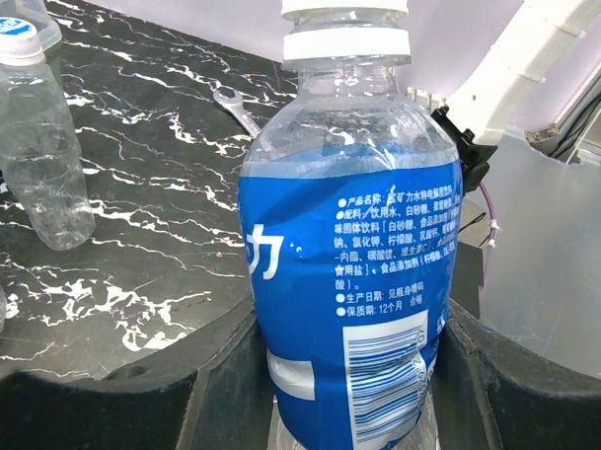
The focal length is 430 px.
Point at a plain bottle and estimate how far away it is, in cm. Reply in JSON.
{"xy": [33, 139], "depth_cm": 33.3}
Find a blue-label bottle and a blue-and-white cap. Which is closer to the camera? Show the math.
Blue-label bottle: pixel (348, 295), depth ≈ 9.0 cm
Blue-and-white cap: pixel (11, 36), depth ≈ 28.9 cm
Compare the depths: 9.0 < 28.9
Closer: blue-label bottle
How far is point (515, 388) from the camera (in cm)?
6.3
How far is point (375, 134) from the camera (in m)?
0.09
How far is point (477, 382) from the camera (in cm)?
8.2
